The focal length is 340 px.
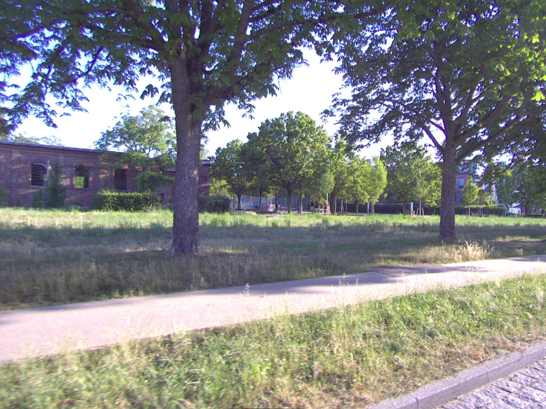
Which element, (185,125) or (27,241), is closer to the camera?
(185,125)

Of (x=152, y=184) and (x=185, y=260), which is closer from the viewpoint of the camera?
(x=185, y=260)

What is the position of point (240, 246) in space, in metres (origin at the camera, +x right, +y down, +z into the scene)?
(-0.81, 0.99, 8.25)

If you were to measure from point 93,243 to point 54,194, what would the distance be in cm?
3578

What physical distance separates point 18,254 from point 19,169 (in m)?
37.9

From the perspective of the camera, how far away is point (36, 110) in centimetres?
935

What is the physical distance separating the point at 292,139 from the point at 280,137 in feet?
4.90

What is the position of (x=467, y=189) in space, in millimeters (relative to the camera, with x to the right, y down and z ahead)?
(26776, -2023, 46969)

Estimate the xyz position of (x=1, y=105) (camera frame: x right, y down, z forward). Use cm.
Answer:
(-661, -232, 804)

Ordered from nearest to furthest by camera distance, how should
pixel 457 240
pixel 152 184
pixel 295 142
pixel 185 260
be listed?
pixel 185 260 < pixel 457 240 < pixel 152 184 < pixel 295 142

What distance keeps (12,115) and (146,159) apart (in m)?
33.0

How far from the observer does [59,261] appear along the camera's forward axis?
574 centimetres

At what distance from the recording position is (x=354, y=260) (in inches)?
320

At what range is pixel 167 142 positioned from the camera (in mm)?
42638

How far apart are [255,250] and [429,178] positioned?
47.7 meters

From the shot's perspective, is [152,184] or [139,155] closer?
[152,184]

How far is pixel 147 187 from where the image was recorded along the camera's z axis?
3266 cm

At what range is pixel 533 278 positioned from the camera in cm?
610

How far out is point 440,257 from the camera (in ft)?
30.4

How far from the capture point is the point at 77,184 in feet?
129

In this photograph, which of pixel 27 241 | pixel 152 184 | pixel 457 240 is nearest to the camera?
pixel 27 241

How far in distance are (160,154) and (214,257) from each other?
3447 cm

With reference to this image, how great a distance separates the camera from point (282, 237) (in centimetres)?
1130
